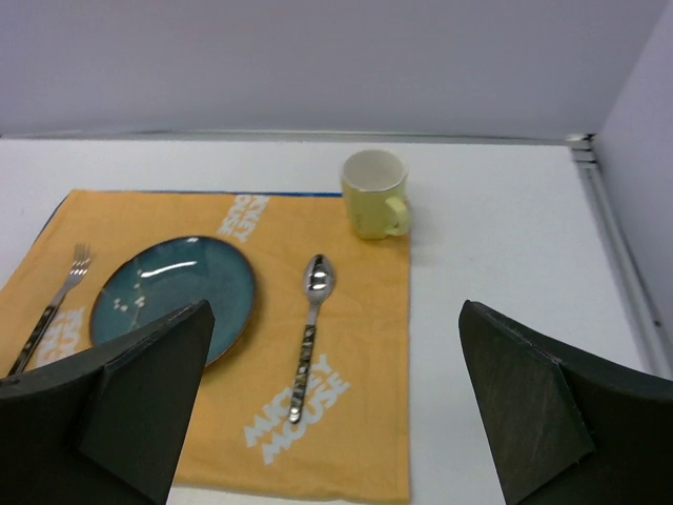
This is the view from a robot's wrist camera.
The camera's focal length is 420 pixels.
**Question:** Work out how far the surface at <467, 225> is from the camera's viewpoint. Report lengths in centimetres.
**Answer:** 59.2

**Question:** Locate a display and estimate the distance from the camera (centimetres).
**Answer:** No display in this image.

